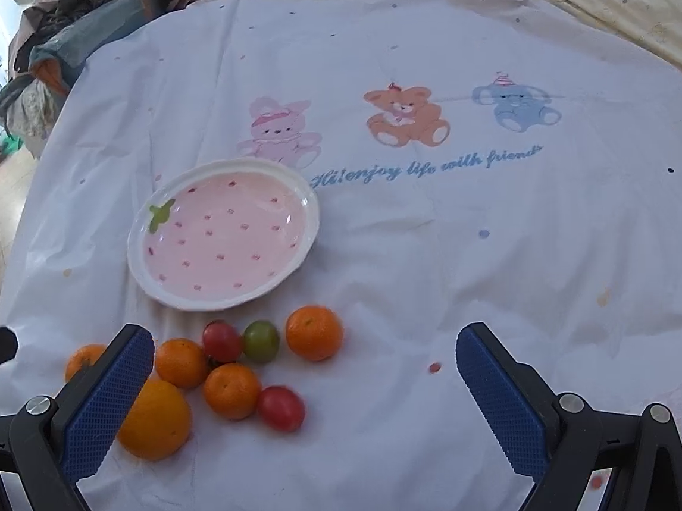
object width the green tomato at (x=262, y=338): 2.8 centimetres
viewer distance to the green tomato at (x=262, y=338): 27.4 centimetres
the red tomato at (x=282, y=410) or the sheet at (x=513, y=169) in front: the red tomato
